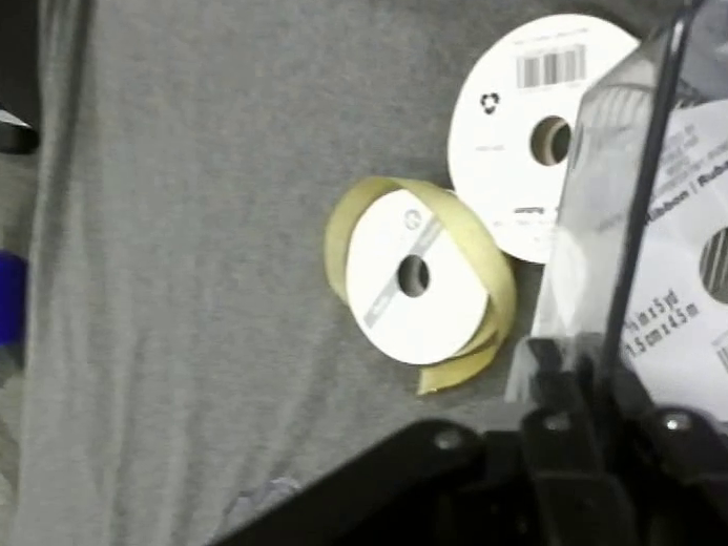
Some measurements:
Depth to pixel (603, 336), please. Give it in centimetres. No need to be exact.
14 cm
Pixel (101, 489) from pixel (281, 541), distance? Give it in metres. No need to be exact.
0.56 m
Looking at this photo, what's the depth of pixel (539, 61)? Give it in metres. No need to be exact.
0.32 m
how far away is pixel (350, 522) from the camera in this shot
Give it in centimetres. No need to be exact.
10 cm
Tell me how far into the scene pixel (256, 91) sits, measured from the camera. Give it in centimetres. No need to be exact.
47 cm
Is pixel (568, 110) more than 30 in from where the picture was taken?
no
